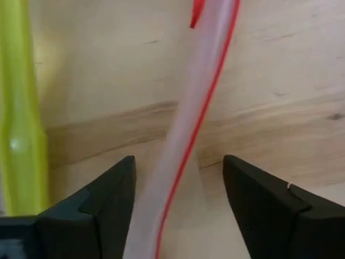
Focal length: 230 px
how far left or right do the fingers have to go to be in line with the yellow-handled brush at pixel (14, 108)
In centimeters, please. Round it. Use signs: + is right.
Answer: -7
